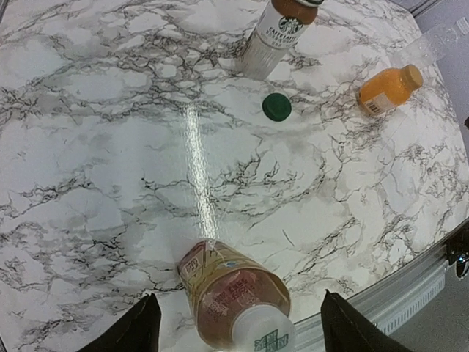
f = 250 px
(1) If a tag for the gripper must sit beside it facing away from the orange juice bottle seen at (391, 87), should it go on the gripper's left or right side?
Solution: left
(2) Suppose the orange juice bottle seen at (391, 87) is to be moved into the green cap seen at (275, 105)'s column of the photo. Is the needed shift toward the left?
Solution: yes
